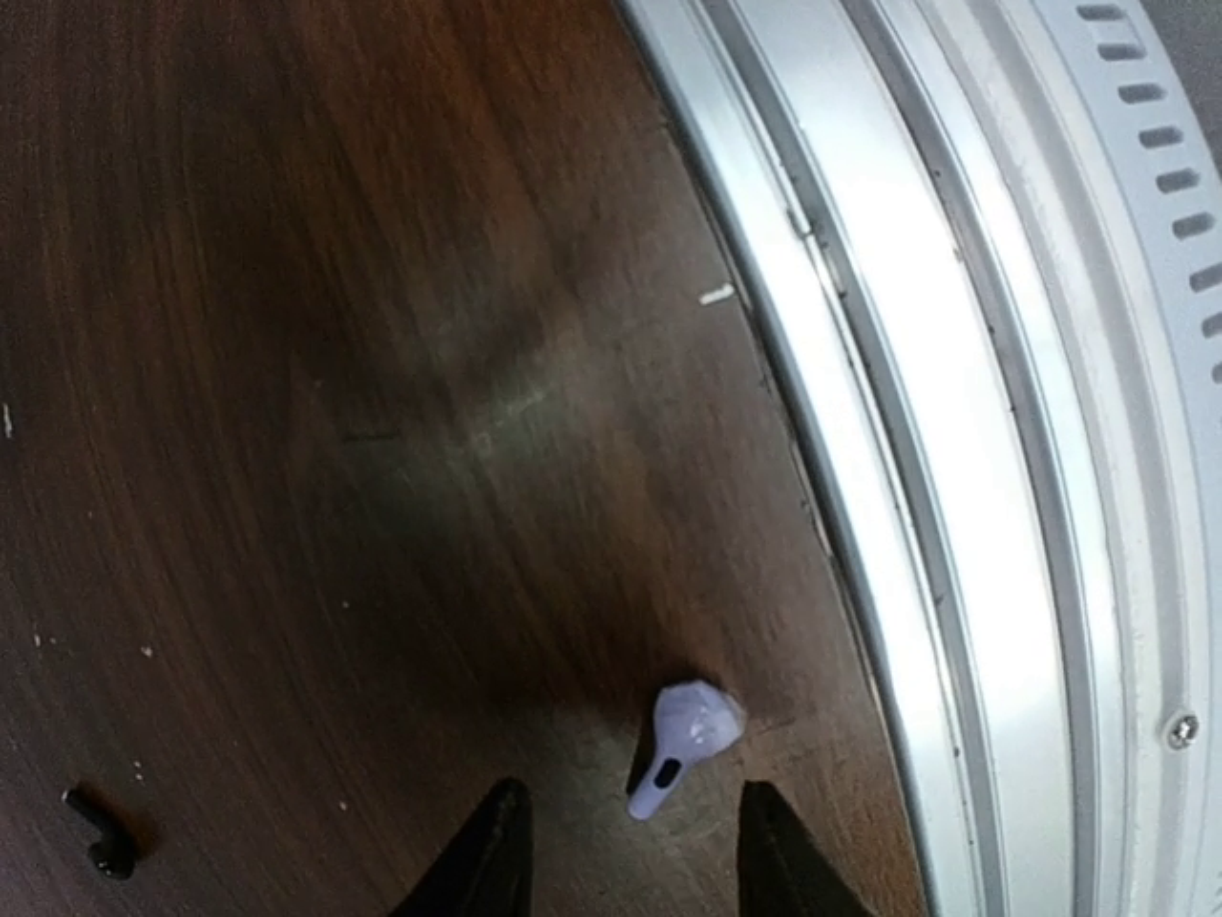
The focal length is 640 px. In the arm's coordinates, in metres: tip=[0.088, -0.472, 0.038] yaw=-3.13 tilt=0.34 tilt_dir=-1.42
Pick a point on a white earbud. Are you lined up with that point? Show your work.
White earbud: pixel (697, 721)
Spot straight below the gripper: (640, 734)
Offset right in the image ~ 0.010 m
Offset up in the image ~ 0.005 m
Image right, in the arm's axes = (cos(yaw), sin(yaw)) = (cos(-3.13), sin(-3.13)) = (-1.000, -0.012)
Image up, in the arm's axes = (-sin(yaw), cos(yaw)) = (0.012, -1.000)
Move = offset right * image right + offset up * image up = 0.010 * (-1.000, -0.012) + 0.005 * (0.012, -1.000) = (-0.010, -0.005) m
New position = tip + move = (0.088, -0.472) + (-0.010, -0.005) = (0.078, -0.477) m
Distance to move = sqrt((-0.010)**2 + (-0.005)**2) = 0.011 m
Lined up (within 0.02 m)? 0.011 < 0.02, so yes
